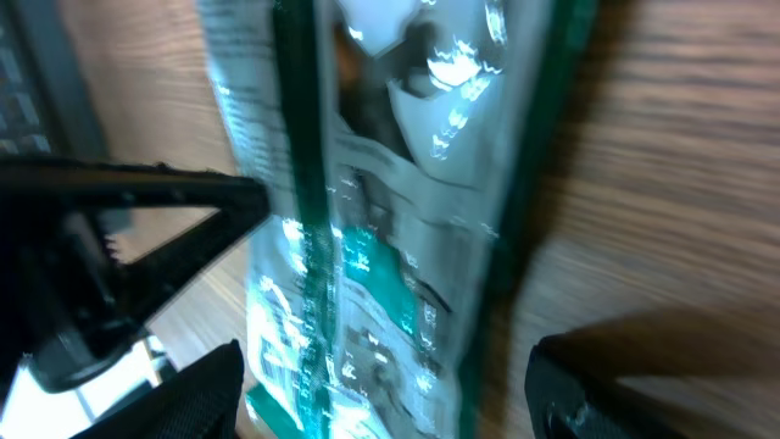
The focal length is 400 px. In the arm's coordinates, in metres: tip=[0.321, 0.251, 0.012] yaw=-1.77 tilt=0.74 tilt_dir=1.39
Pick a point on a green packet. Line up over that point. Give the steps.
Green packet: pixel (391, 101)
Going straight down, the gripper lands at: (439, 319)
Error right in the image ≈ -0.017 m
Error up in the image ≈ 0.057 m
Image right, in the arm's axes = (cos(yaw), sin(yaw)) = (cos(-1.77), sin(-1.77)) = (-0.198, -0.980)
Image up, in the arm's axes = (-sin(yaw), cos(yaw)) = (0.980, -0.198)
Move = error right × image right + error up × image up = -0.017 × (-0.198, -0.980) + 0.057 × (0.980, -0.198) = (0.059, 0.005) m
Goal = tip + move = (0.321, 0.251) + (0.059, 0.005) = (0.380, 0.256) m
Distance to move = √(0.059² + 0.005²) = 0.059 m
Lined up already (within 0.02 m)? 0.059 ≥ 0.02, so no
